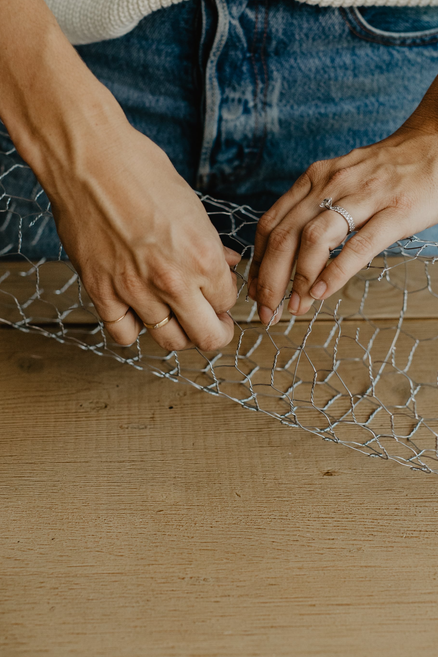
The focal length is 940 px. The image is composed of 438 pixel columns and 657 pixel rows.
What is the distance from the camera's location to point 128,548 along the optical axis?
1.63 ft

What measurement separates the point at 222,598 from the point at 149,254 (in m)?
0.19

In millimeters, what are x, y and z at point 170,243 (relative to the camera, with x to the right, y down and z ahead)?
(-28, -49, 535)

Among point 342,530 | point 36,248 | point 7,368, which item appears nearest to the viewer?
point 342,530

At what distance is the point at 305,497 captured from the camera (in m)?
0.53

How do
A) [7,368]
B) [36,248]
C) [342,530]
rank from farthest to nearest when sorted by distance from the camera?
1. [36,248]
2. [7,368]
3. [342,530]

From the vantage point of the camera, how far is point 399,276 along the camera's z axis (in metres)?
0.71

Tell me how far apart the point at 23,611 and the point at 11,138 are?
10.4 inches

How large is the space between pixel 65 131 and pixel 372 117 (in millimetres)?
287

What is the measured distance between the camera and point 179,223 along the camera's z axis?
54 cm

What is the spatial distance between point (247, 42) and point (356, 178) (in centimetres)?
17

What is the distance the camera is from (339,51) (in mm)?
686

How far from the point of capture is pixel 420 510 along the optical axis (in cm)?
53

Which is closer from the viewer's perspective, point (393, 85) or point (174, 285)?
point (174, 285)

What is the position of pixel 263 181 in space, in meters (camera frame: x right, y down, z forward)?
(0.04, -0.12, 0.74)

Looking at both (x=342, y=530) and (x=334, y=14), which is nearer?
(x=342, y=530)

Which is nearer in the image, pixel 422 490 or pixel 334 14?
pixel 422 490

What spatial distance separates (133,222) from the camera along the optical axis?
54 centimetres

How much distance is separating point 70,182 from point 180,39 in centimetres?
19

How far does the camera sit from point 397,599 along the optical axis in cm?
48

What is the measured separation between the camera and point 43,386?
60 cm

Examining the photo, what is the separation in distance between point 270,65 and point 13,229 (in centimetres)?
26

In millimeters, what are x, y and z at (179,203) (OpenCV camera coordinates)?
(-23, -73, 546)
